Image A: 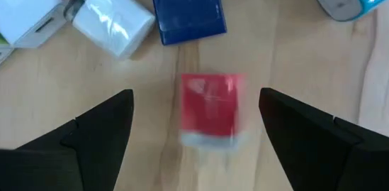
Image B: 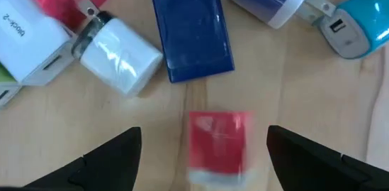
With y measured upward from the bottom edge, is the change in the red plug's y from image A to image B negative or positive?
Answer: negative
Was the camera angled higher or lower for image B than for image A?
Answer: higher
